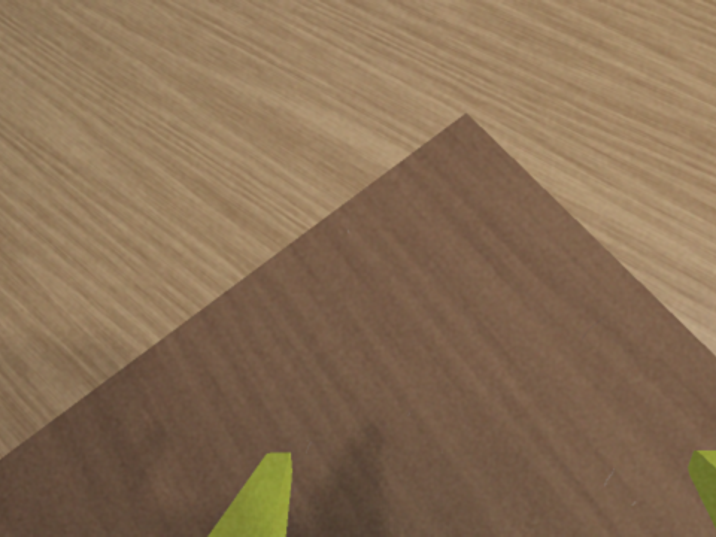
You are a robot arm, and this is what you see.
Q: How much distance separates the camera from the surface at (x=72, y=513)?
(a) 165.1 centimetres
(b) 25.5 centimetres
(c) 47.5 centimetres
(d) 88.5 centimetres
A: b
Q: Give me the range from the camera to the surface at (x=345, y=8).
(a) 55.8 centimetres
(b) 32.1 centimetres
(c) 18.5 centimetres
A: b
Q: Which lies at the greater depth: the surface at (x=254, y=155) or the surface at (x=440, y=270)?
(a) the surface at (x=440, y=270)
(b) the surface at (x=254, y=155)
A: b
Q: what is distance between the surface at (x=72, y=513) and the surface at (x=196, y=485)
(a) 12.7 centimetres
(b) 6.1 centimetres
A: b
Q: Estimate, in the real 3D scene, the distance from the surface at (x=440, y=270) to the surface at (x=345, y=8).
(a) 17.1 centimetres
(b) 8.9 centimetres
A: a
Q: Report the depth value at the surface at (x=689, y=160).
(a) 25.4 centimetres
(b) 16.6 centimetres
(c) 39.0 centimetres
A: a
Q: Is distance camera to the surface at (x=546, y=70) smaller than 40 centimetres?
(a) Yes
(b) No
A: a
